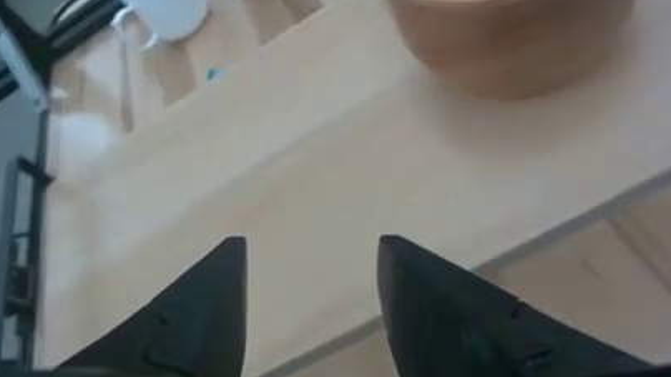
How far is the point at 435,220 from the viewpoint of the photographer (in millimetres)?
226

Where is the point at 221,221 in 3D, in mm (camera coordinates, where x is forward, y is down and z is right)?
(272, 17, -59)

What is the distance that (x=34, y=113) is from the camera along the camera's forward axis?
0.715m

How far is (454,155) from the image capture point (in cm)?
23.8

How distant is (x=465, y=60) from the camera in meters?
0.212

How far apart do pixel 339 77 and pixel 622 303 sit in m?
0.198

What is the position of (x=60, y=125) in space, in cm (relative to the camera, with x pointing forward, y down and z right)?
(66.8, -8.3, -36.5)

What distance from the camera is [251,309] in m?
0.238

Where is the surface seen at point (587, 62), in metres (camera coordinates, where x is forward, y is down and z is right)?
(0.217, -0.049, 0.095)

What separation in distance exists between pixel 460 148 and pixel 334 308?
0.086 metres

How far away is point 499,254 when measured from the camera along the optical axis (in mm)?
209

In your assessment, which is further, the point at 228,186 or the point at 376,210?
the point at 228,186

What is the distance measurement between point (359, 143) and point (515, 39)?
0.089 m

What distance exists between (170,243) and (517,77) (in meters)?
0.184

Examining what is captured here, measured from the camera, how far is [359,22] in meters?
0.305

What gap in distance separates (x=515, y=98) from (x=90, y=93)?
0.605m

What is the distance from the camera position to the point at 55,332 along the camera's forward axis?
27.8 cm

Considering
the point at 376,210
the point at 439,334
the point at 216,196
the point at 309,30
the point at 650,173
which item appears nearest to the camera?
the point at 439,334

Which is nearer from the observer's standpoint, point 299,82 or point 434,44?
point 434,44

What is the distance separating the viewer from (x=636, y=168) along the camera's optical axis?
0.206 m

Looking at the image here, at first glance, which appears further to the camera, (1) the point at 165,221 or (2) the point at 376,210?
(1) the point at 165,221

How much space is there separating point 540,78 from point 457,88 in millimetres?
43

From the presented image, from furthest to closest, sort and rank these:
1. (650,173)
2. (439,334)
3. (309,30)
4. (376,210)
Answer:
(309,30)
(376,210)
(650,173)
(439,334)
